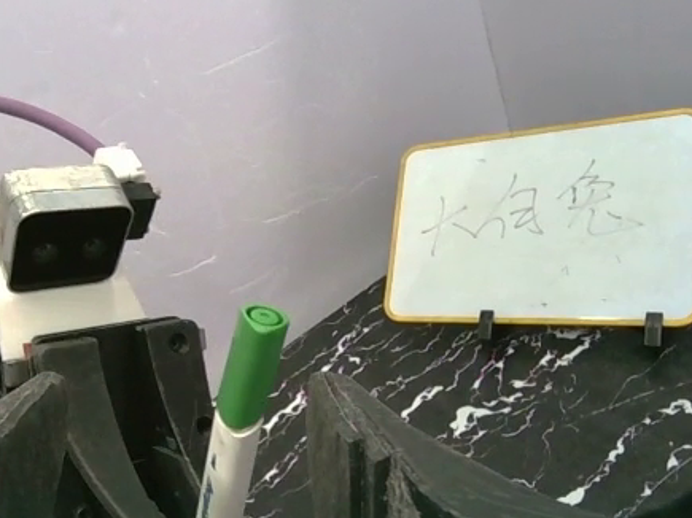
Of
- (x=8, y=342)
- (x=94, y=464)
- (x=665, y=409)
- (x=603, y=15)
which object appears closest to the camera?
(x=94, y=464)

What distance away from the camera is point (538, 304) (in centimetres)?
71.3

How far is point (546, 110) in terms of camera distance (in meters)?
0.93

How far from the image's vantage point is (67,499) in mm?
215

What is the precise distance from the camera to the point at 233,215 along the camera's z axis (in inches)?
31.09

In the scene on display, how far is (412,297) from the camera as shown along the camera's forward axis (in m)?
0.78

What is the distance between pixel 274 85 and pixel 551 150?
0.977ft

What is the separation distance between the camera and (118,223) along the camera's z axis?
0.23 meters

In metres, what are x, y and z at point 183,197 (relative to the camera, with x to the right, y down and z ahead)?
(-0.180, -0.068, 0.750)

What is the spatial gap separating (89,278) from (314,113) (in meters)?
0.60

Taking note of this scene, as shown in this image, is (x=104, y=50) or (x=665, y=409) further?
(x=104, y=50)

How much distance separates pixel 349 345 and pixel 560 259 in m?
0.24

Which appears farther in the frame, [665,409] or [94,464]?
[665,409]

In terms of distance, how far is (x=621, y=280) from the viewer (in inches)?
27.07

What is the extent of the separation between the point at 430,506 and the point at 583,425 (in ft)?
1.95

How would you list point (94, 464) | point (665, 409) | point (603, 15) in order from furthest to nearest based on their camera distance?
point (603, 15), point (665, 409), point (94, 464)

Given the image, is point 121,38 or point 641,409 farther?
point 121,38

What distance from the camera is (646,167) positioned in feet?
2.33

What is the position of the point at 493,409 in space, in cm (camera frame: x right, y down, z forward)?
(13.4, 14.1, 66.7)

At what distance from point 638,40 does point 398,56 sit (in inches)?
9.78

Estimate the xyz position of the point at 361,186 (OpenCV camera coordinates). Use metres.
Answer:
(0.015, -0.089, 0.881)

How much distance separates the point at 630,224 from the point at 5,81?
60.2cm

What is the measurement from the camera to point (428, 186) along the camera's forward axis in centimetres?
81.0
